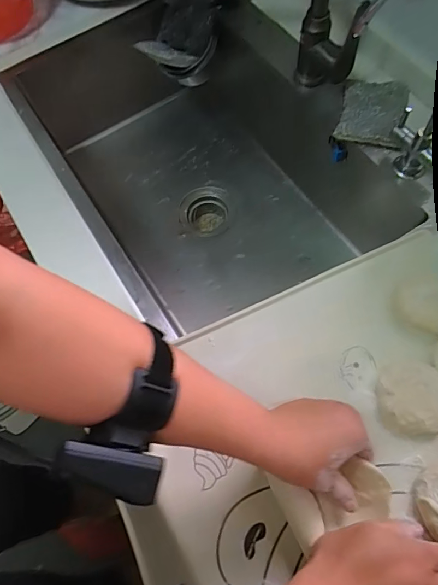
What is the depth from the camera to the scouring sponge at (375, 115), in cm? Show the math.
Opposite edges: (333, 136), (406, 86)
Real span parallel to the image plane: about 12.7 cm
Span in pixels = sqrt((406 - 333)^2 + (136 - 86)^2) = 88 px
Focal length: about 430 px
Depth = focal length * real span / span in pixels = 430 * 12.7 / 88 = 62.1 cm
